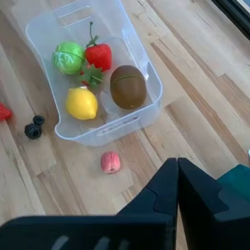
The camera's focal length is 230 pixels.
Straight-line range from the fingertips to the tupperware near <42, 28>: 0.408 m.
